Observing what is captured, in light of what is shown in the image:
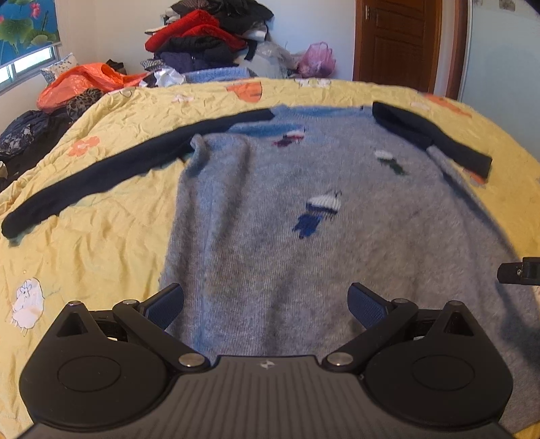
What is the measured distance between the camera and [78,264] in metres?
0.210

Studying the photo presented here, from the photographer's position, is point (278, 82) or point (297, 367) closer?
point (297, 367)

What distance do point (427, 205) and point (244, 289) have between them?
0.212 metres

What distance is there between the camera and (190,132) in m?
0.365

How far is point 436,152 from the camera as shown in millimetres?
301

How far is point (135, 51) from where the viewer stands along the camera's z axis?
1.876 metres

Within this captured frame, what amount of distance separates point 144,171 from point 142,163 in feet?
0.046

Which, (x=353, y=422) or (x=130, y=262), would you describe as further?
(x=130, y=262)

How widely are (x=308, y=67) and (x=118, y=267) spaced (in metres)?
2.065

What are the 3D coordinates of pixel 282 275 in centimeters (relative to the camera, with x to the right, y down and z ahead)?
(1.3, 3.9, 19.0)

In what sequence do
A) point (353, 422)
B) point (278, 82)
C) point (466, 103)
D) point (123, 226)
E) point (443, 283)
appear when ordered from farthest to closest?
point (466, 103), point (278, 82), point (123, 226), point (443, 283), point (353, 422)

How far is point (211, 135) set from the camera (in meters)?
0.334

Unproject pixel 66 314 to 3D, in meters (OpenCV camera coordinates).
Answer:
(-0.077, 0.034, 0.070)

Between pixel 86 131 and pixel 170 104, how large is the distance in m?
0.234

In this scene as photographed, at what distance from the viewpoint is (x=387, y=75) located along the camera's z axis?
1924 mm

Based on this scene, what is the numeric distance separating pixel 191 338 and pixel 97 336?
0.359 feet

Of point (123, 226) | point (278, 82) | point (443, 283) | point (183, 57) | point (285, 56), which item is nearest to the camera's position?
point (443, 283)

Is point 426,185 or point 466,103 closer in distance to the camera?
point 426,185

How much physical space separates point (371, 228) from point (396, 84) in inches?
99.50

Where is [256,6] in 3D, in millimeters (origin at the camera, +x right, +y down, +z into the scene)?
(-81, -1833, 1538)

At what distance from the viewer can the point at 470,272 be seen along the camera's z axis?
169 mm

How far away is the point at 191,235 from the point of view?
22.6 cm

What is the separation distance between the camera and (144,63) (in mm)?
1388
